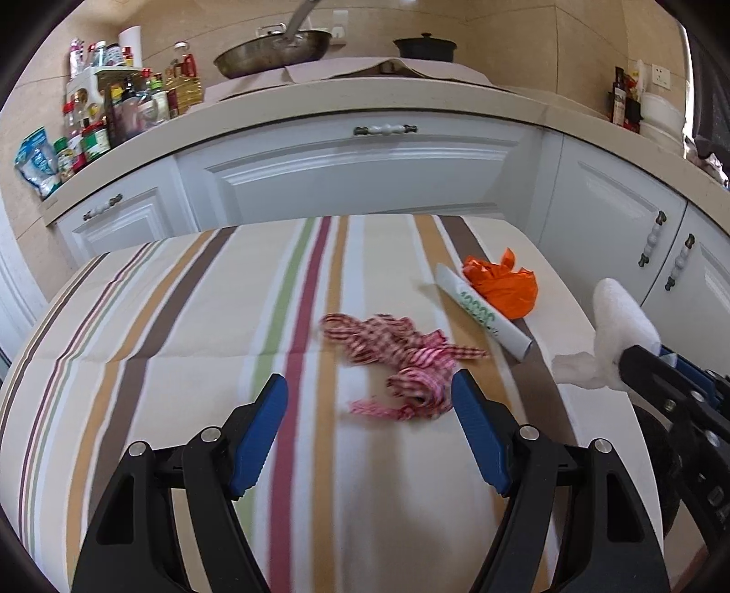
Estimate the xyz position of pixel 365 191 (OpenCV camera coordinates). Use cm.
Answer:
(-0.7, -22.7, 52.2)

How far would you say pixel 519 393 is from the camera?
0.476ft

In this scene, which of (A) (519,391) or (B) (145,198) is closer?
(A) (519,391)

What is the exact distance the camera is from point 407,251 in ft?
0.860

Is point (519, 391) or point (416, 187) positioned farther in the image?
point (416, 187)

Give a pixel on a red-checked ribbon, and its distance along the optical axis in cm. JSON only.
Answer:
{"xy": [402, 361], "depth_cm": 14.5}

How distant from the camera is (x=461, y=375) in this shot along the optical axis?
0.347 ft

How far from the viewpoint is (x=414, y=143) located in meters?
0.473

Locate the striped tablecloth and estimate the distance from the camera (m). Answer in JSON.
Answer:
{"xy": [183, 319], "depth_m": 0.204}

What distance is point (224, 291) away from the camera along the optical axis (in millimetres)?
229

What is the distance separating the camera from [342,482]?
11.6 centimetres

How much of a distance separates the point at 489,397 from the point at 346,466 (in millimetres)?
88

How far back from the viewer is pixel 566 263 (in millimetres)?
559

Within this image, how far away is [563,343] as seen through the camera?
0.555ft

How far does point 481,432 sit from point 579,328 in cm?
16.5

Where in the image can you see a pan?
[274, 50]

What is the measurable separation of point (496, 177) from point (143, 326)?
0.700 metres

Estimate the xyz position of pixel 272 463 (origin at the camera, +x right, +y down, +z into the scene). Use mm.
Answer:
(-50, 81, 122)

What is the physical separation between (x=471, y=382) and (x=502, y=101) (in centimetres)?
59.7

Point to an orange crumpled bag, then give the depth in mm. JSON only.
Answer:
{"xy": [502, 288], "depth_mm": 176}

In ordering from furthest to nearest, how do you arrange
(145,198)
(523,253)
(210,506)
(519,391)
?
(145,198) → (523,253) → (519,391) → (210,506)
